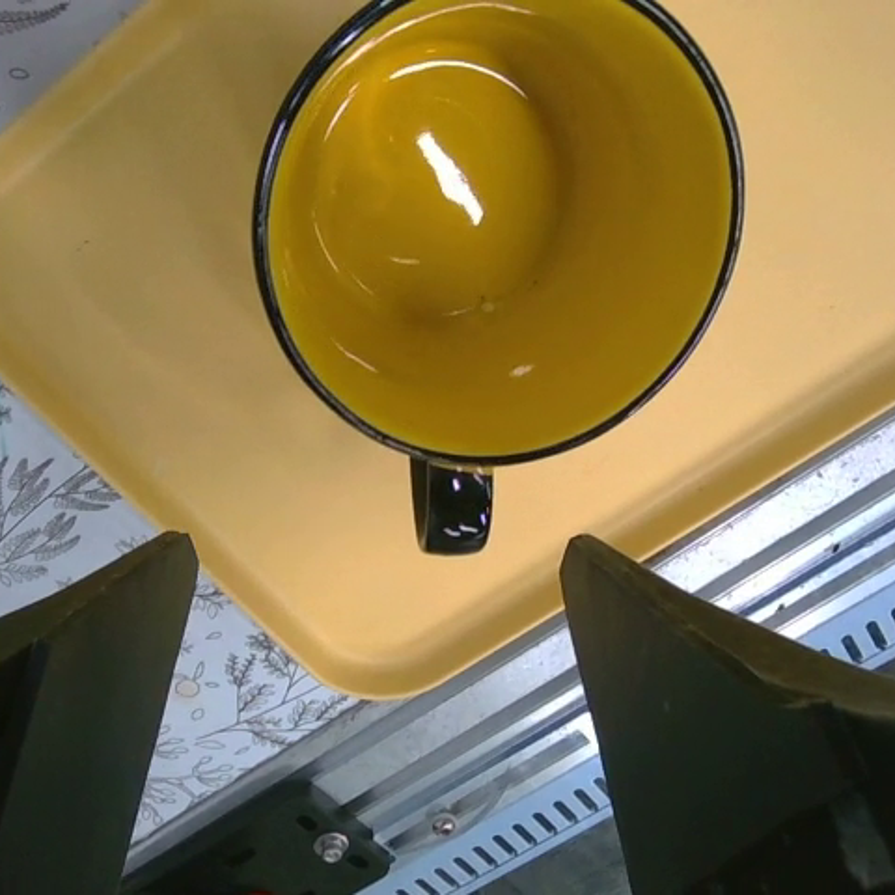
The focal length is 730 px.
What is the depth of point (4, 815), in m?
0.076
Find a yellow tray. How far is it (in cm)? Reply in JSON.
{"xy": [94, 271], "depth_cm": 20.5}
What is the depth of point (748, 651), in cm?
8.6
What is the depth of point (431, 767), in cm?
30.8
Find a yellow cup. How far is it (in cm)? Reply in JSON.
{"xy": [498, 206], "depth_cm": 20.1}
